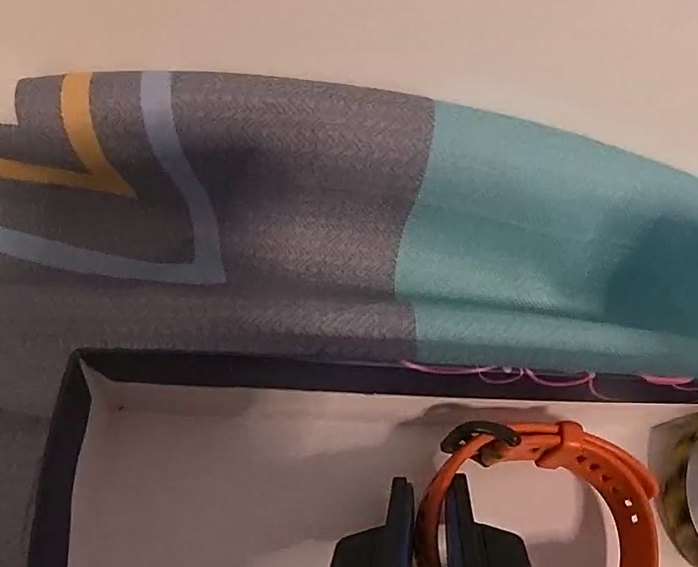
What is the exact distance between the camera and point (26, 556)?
0.076 metres

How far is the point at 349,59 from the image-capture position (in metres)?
0.152

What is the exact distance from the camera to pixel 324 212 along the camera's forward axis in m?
0.173

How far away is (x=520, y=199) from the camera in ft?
0.541

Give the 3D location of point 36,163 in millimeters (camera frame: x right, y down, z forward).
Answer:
(-112, -46, 154)

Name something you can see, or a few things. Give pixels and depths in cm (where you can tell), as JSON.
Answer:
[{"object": "orange watch-style band", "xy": [628, 500]}, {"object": "tortoiseshell bangle", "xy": [684, 508]}, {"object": "shallow dark-walled box", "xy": [59, 492], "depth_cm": 9.2}]

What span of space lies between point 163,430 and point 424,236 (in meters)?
0.109

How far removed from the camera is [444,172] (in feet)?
0.524

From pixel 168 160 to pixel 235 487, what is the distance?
0.339 feet

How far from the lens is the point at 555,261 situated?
0.184 m

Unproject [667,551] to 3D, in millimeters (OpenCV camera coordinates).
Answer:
(97, 81, 118)

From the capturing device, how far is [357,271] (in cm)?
19.0

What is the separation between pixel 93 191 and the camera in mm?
167

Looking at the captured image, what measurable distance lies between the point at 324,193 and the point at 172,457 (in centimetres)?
9.4

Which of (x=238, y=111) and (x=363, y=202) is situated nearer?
(x=238, y=111)

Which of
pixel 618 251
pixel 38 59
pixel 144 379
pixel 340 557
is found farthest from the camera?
pixel 618 251

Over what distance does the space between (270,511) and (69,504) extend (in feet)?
0.164

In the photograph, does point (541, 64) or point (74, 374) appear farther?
point (541, 64)
